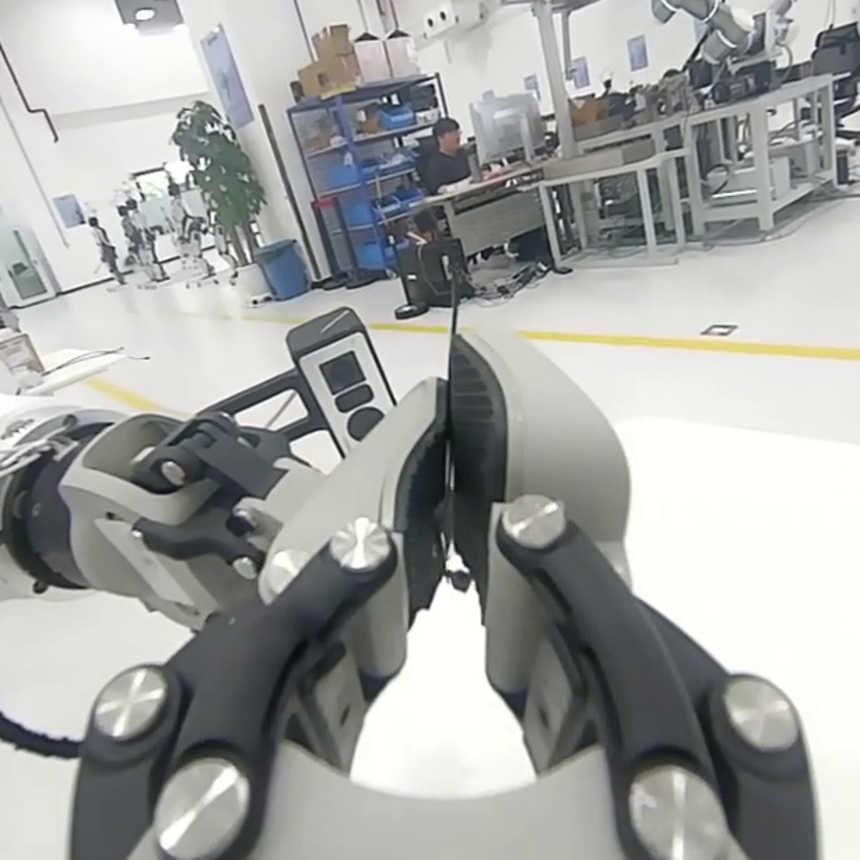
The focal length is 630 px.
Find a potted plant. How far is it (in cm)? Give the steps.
Position in the image: (220, 167)
Opposite edges: (189, 107), (255, 236)
Span in the image = √((255 − 189)² + (236 − 107)²) = 145 px
Physical span ≈ 126.3 cm
Distance = focal length × physical span ÷ span in the image = 630 × 126.3 ÷ 145 = 548.8 cm
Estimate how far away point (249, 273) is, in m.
5.893
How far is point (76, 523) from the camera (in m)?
0.200
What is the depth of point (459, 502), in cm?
11.4
